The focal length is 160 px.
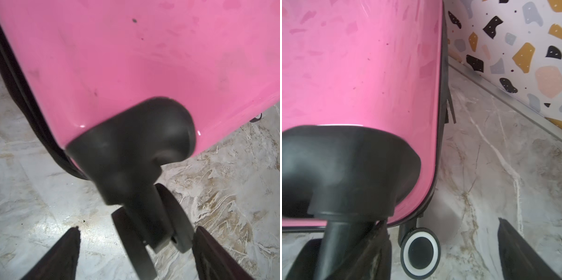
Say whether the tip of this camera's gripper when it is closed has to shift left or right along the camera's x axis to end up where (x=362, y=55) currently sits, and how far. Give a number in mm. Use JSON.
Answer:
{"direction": "left", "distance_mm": 61}

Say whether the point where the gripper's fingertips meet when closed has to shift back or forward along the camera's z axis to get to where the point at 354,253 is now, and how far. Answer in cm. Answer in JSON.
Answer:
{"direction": "back", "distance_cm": 2.1}

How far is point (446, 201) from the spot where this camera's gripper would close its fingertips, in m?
0.19

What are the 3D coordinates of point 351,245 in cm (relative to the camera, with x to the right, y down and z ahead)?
(-3.2, 4.6, 7.9)

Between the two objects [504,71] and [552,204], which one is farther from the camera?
[504,71]

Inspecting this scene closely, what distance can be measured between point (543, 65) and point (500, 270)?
32.6 cm

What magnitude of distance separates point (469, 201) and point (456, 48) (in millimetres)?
350

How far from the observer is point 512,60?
11.71 inches

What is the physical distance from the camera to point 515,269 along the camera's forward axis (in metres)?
0.07

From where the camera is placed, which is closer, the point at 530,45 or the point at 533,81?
the point at 530,45

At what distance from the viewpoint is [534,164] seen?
267 millimetres

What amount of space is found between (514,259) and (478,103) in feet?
1.02

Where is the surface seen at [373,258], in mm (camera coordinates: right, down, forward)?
(-23, 53, 80)

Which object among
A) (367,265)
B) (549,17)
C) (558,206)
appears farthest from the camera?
(558,206)

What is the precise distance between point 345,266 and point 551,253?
29.3 centimetres

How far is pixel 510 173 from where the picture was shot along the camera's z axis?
0.27 meters

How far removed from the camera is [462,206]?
267 millimetres

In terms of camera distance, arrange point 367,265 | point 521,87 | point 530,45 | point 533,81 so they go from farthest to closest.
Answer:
point 521,87, point 533,81, point 530,45, point 367,265

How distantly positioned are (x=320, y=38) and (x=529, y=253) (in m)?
0.20

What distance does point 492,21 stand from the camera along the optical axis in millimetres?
281

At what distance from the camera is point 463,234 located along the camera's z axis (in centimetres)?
25.1

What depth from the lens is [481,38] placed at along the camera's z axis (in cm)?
32.3

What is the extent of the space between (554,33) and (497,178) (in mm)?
234

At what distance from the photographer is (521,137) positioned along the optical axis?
291 millimetres

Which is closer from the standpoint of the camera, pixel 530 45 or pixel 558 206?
pixel 558 206

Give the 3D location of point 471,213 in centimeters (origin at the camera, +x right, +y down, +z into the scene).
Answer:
(8.6, 11.6, 26.0)

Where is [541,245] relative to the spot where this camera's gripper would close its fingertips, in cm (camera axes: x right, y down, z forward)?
(17.3, 10.2, 12.7)
